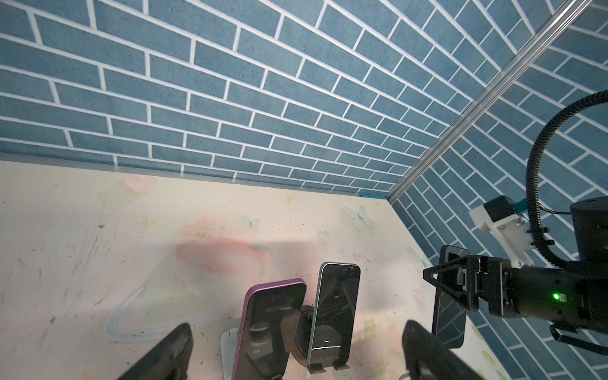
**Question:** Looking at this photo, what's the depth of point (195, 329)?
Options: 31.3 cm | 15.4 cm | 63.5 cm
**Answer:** 31.3 cm

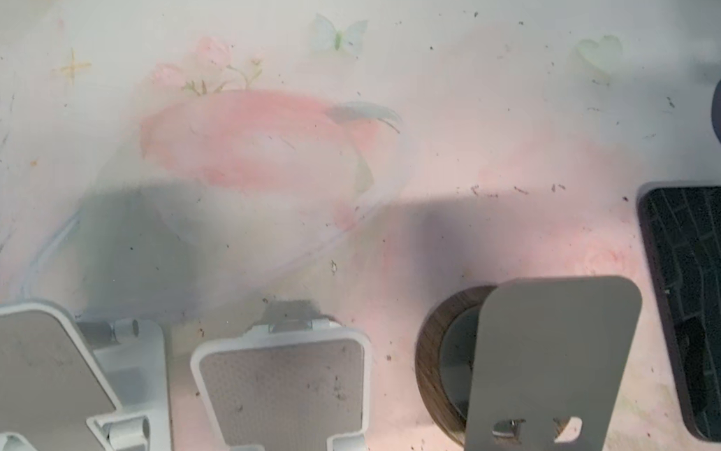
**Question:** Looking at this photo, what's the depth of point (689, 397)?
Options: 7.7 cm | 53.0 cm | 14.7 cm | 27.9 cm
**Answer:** 27.9 cm

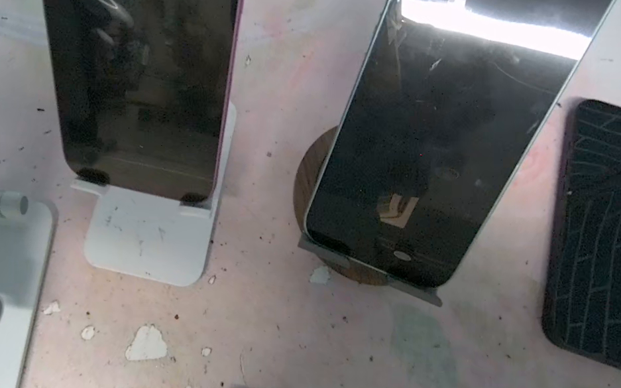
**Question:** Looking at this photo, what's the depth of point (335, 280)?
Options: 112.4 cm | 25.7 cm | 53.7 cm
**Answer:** 25.7 cm

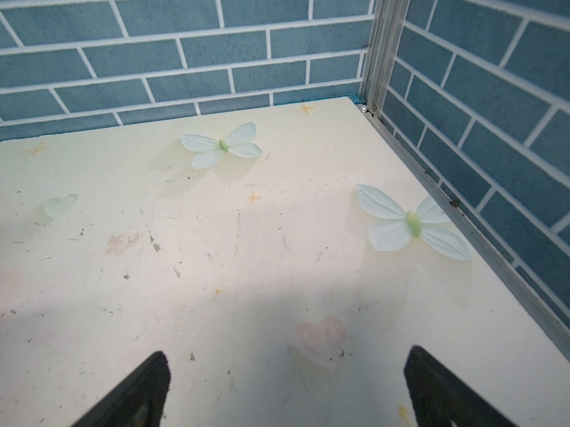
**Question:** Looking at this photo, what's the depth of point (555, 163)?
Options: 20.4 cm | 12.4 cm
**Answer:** 20.4 cm

